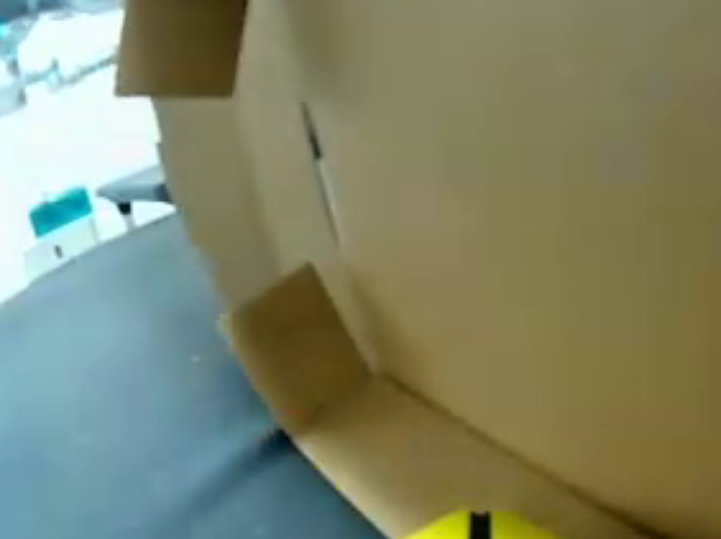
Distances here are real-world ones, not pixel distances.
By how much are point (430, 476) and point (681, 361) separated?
0.08m

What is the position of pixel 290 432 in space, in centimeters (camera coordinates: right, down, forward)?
(-2.3, 5.0, 16.2)

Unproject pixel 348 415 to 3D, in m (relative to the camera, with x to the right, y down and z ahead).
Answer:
(-0.004, 0.046, 0.166)

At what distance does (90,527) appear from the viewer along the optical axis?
0.14 m

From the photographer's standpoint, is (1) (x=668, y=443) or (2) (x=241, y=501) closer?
(1) (x=668, y=443)

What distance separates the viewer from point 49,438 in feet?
0.67

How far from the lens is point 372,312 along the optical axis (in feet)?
0.54

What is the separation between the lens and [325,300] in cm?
17.3

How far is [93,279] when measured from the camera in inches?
17.80

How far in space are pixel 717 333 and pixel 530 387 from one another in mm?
50

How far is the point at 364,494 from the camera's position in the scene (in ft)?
0.43

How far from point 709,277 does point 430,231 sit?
0.07m

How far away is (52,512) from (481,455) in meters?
0.15

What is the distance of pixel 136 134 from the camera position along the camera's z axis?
268.6 centimetres

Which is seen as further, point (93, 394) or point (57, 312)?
point (57, 312)

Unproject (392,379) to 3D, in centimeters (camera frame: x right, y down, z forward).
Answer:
(1.0, 3.6, 17.1)

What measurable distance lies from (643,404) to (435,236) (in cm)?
6.0

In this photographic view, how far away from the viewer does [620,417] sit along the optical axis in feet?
0.30

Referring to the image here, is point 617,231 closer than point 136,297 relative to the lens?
Yes

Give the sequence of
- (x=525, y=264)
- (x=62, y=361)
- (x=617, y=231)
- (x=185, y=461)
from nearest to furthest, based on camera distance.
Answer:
1. (x=617, y=231)
2. (x=525, y=264)
3. (x=185, y=461)
4. (x=62, y=361)

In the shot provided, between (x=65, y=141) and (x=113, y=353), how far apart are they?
106.97 inches

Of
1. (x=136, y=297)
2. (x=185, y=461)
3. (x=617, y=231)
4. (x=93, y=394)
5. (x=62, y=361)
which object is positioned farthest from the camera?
(x=136, y=297)

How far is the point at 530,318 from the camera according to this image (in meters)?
0.10
